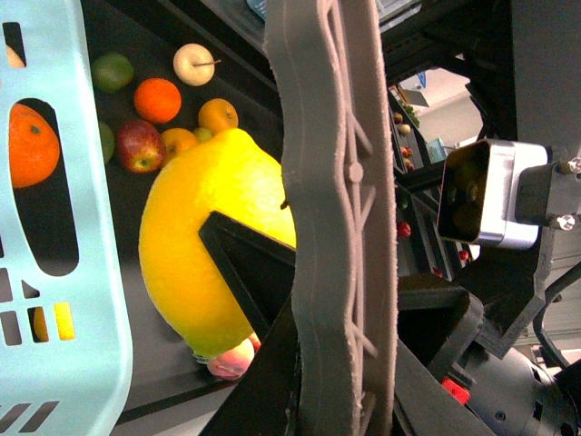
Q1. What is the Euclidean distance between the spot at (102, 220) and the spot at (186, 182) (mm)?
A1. 78 millimetres.

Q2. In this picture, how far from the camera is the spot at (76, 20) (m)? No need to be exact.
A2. 0.19 metres.

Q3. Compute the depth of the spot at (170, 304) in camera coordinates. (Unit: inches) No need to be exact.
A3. 6 inches.

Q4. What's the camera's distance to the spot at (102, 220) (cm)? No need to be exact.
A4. 19 centimetres.

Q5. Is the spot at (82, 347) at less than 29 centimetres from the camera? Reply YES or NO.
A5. YES.

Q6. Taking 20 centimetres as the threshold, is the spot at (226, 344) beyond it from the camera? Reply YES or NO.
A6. NO.

